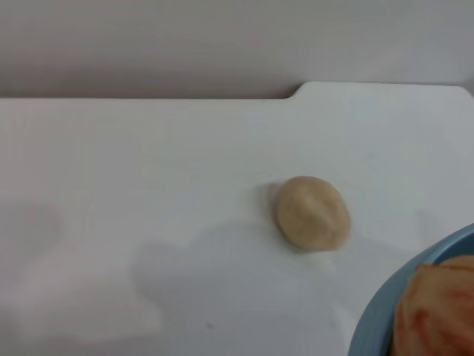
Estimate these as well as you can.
Operator: For the bun, is its width over 10 centimetres? Return a boolean.
Robot: False
